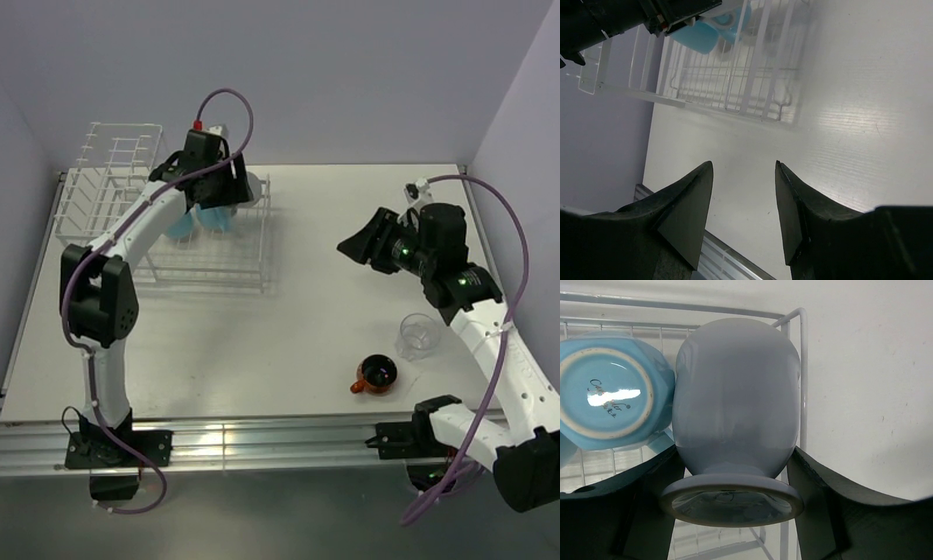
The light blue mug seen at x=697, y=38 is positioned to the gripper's left.
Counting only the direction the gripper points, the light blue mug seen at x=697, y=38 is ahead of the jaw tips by 15.5 inches.
